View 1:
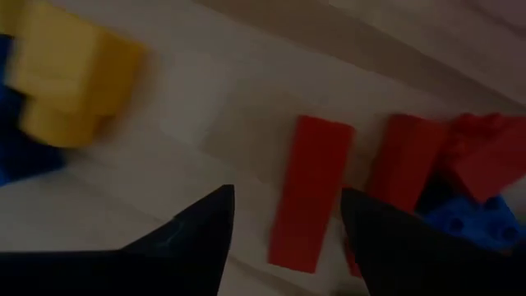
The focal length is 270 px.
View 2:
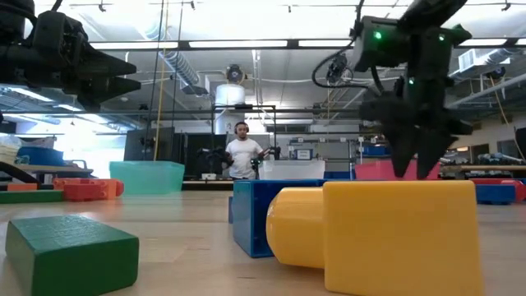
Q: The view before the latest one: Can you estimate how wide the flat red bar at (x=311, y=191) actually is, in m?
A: 0.024
